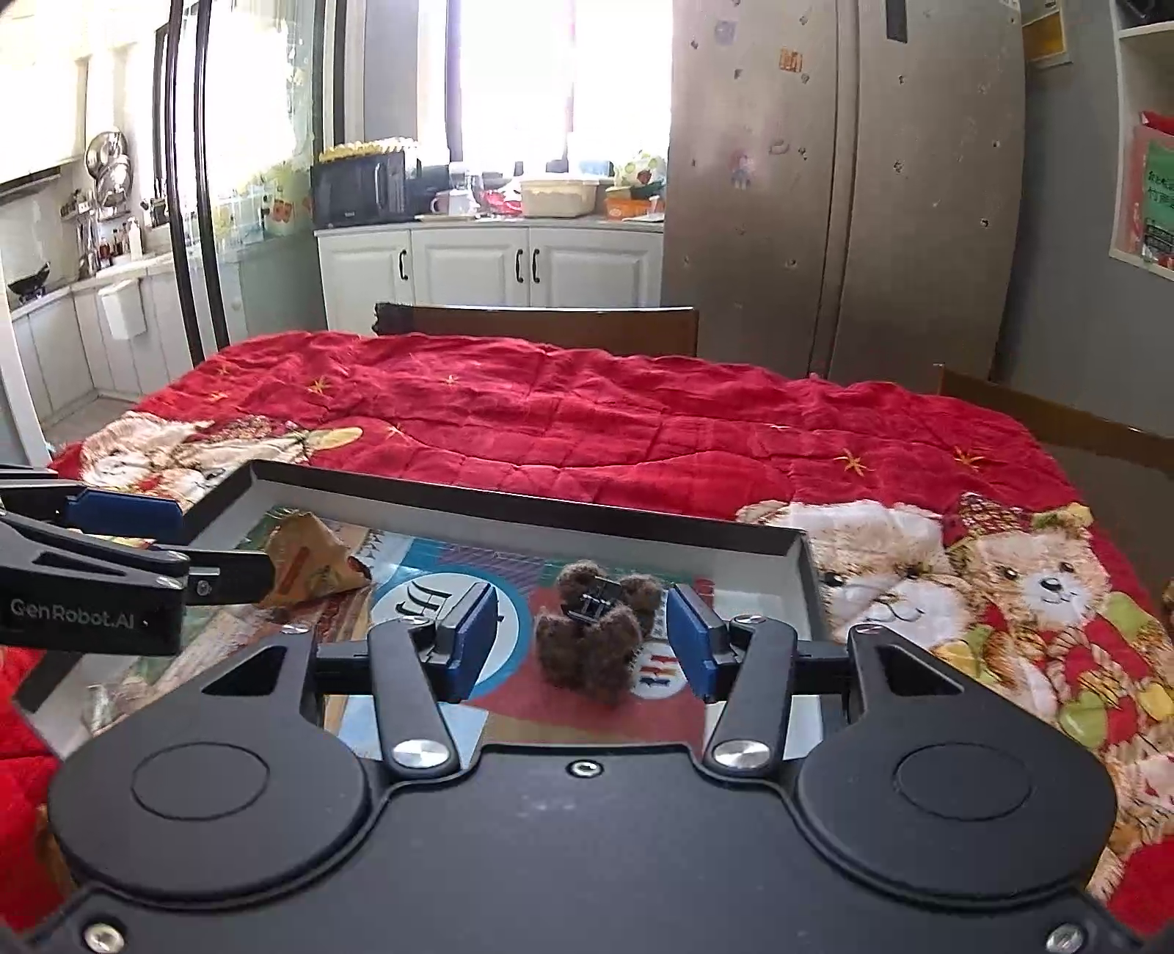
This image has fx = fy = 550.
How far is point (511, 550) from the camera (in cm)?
27.8
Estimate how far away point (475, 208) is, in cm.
179.0
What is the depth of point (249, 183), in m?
1.622
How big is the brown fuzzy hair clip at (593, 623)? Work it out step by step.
Physical size ≈ 4.8 cm
Opposite edges: (570, 688), (610, 579)
Size in the image = √((610 - 570)² + (688 - 579)²) = 116 px
